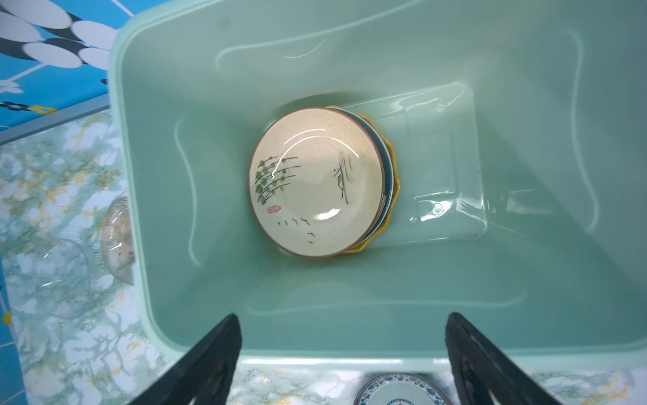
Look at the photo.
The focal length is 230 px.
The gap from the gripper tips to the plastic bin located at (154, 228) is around 173 millimeters.
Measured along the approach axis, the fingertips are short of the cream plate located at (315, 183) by 207 millimeters.
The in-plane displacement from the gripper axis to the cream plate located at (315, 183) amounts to 28 millimeters to the left and 26 millimeters down.
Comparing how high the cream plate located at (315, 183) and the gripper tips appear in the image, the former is higher.
